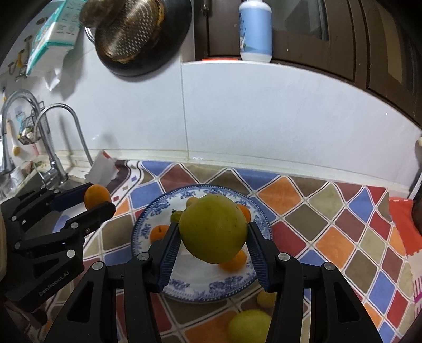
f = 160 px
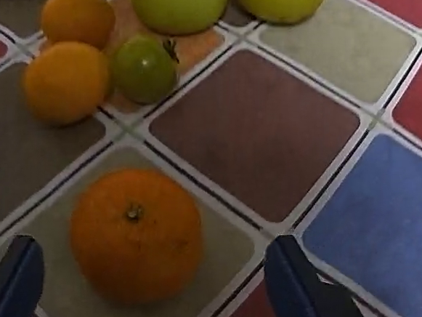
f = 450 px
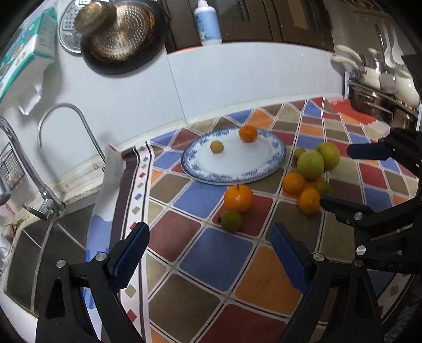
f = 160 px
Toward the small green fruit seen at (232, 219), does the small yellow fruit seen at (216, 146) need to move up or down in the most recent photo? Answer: Down.
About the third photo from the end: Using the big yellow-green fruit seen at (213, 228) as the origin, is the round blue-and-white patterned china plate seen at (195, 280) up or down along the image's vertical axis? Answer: Down.
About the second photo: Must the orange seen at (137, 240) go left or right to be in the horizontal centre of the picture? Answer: Right.
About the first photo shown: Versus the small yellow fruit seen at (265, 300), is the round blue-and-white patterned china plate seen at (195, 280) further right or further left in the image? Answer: Left.
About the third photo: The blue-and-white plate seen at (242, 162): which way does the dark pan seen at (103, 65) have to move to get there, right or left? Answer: Right.
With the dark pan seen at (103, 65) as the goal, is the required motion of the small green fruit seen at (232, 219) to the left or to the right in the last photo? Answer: Left.
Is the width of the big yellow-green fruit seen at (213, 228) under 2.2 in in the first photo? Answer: Yes.
